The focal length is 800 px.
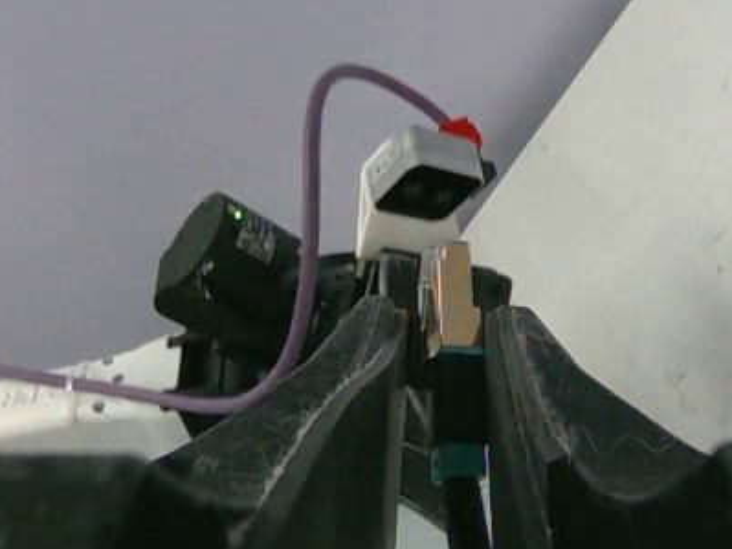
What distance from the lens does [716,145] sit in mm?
585

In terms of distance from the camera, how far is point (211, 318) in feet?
1.428

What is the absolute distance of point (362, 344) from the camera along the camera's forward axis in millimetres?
115

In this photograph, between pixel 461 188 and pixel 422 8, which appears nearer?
pixel 461 188

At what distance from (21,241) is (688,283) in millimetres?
612

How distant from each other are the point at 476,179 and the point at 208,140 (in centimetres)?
46.4

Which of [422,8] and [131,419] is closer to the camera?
[131,419]

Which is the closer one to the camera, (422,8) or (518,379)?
(518,379)

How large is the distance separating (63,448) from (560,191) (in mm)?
468

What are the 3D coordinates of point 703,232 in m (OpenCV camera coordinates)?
(0.250, -0.031, 0.564)

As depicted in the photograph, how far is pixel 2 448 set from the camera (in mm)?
473

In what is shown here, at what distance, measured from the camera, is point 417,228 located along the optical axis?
38.7cm

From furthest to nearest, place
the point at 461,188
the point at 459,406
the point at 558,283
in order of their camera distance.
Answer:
the point at 558,283 > the point at 461,188 > the point at 459,406

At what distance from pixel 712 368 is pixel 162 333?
1.884 feet

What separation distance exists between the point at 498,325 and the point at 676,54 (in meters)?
0.629

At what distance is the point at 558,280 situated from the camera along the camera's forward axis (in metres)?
0.683

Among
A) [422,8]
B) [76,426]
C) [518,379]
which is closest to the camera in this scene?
[518,379]

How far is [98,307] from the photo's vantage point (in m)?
0.854

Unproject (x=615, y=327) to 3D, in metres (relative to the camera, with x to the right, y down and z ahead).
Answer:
(0.194, 0.041, 0.604)

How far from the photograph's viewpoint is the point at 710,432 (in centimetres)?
49.7

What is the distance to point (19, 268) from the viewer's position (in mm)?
815

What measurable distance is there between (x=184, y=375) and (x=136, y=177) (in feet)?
1.173

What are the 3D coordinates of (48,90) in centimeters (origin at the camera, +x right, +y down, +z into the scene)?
(-27.8, -16.3, 73.0)
